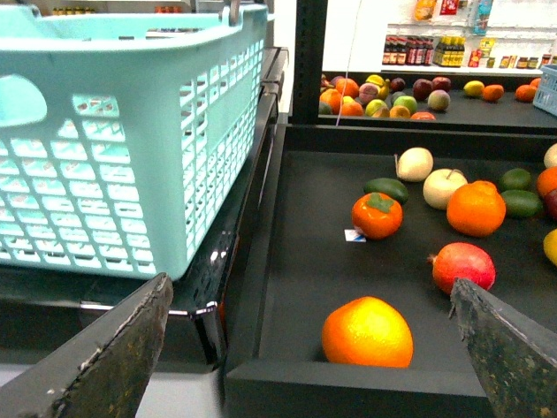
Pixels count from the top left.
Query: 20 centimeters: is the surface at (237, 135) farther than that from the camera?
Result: Yes.
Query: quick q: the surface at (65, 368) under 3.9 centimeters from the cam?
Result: No.
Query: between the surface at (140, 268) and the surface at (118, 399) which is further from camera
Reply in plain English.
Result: The surface at (140, 268) is more distant.
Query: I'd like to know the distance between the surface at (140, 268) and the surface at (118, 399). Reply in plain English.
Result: Roughly 20.5 centimeters.
